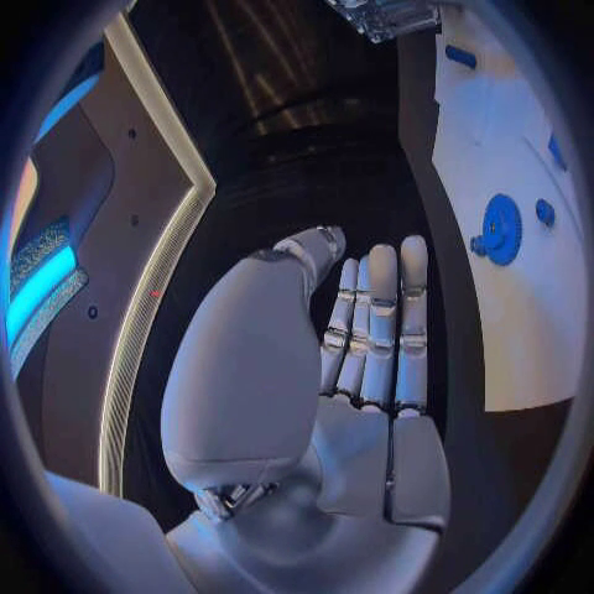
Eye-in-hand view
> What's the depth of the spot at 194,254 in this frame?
Estimated at 1130 mm.
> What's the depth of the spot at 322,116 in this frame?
Estimated at 937 mm.
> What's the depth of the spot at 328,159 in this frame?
Estimated at 1120 mm.
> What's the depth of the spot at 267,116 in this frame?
Estimated at 1037 mm.
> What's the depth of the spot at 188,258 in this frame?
Estimated at 1141 mm.
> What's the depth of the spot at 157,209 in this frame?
Estimated at 1011 mm.
